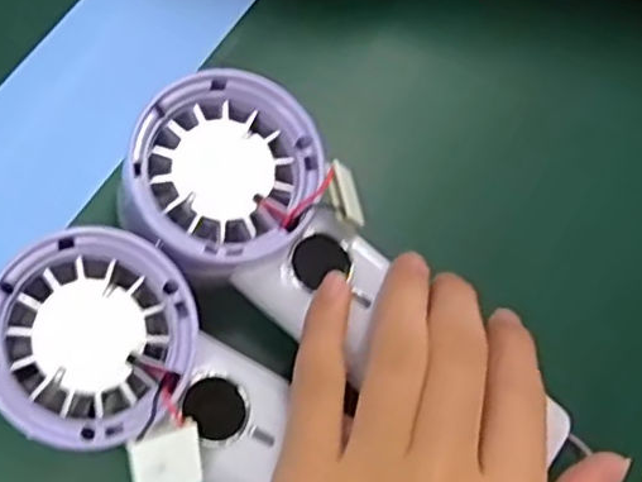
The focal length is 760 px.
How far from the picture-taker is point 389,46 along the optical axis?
36.3 centimetres

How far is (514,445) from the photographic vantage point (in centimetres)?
23.8

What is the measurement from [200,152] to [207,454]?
95 millimetres

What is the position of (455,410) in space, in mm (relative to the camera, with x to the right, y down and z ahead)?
(38, 49, 230)

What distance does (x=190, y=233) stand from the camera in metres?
0.238

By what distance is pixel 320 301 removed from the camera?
0.811 ft

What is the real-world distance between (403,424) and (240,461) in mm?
51

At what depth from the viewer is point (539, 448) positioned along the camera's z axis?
241 millimetres

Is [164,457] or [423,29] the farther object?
[423,29]

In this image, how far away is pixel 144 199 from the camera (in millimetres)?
233

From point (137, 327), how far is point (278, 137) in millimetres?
79

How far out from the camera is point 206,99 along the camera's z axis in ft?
0.817

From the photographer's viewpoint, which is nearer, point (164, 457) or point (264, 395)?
point (164, 457)

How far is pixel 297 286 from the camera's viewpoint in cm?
25.5

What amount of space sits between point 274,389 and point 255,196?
0.204ft

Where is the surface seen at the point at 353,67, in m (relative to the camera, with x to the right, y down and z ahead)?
(0.014, -0.082, 0.366)

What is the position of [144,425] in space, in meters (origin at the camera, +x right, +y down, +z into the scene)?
(-0.051, 0.053, 0.215)

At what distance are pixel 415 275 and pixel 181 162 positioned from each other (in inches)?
3.31

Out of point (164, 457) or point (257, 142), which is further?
point (257, 142)

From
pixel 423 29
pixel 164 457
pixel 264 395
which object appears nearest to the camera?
pixel 164 457

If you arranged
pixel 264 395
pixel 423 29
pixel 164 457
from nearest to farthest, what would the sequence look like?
1. pixel 164 457
2. pixel 264 395
3. pixel 423 29

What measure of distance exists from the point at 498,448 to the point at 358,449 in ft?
0.139

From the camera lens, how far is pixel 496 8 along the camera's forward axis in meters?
0.359
